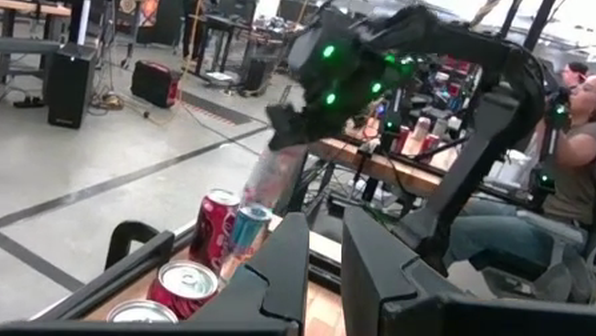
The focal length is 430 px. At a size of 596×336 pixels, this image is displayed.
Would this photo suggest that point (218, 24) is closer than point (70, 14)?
No

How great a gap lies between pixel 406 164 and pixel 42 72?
3.20 metres

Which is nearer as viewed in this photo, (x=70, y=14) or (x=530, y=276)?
(x=530, y=276)

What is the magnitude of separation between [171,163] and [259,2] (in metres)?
2.85

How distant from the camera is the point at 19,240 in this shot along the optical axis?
6.291 feet

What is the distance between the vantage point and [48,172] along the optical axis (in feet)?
8.46

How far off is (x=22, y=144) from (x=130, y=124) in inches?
42.51

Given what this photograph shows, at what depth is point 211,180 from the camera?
3215mm

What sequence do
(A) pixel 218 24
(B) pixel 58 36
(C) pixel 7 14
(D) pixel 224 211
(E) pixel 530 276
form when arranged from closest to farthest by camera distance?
(D) pixel 224 211 < (E) pixel 530 276 < (C) pixel 7 14 < (B) pixel 58 36 < (A) pixel 218 24

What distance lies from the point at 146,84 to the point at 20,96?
129.3 cm

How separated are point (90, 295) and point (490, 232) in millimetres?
1747

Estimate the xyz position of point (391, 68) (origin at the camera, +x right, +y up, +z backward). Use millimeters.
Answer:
(115, 124, -544)

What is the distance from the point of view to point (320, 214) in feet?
8.94

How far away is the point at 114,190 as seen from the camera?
2.64m

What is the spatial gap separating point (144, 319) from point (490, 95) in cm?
58.5

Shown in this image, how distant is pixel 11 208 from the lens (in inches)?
83.71

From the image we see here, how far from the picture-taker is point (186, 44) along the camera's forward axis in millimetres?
5503

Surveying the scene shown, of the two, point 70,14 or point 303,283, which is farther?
point 70,14

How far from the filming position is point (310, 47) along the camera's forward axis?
1.697ft

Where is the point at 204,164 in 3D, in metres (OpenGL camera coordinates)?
(-0.759, 0.027, -3.457)

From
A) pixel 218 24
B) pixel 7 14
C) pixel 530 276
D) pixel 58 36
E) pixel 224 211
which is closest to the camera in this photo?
pixel 224 211

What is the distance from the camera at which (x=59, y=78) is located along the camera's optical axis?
3231 mm

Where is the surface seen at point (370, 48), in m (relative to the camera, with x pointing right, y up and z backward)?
(0.085, 0.143, -0.519)
